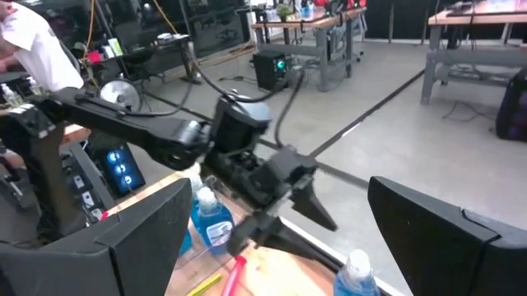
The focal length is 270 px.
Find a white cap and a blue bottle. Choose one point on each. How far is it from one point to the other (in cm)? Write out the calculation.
White cap: at (357, 263), depth ≈ 35.7 cm
Blue bottle: at (215, 225), depth ≈ 56.3 cm
Difference in the image plane ≈ 22.7 cm
Depth difference = 56.3 - 35.7 = 20.6 cm
Total distance = √(difference in the image plane² + depth difference²) = √(22.7² + 20.6²) = 30.7 cm
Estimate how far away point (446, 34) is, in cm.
269.0
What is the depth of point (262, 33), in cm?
370.6
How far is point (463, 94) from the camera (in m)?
2.764
